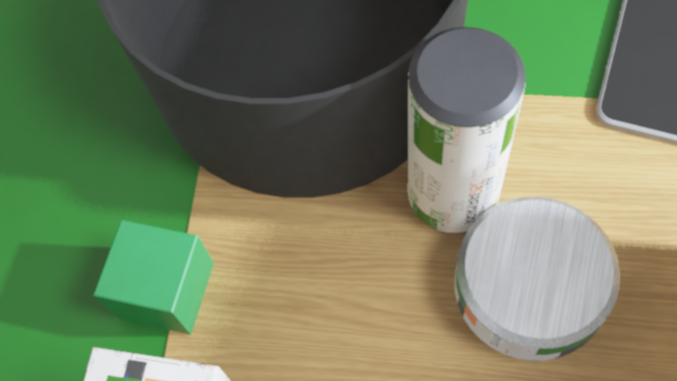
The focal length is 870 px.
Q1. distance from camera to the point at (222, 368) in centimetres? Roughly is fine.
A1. Approximately 48 cm

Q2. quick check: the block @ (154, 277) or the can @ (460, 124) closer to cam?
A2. The can

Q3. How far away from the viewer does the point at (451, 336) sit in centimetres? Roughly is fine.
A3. Approximately 47 cm

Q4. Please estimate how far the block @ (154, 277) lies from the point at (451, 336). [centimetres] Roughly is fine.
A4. Approximately 16 cm

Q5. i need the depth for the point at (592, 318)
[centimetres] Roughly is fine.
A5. Approximately 44 cm

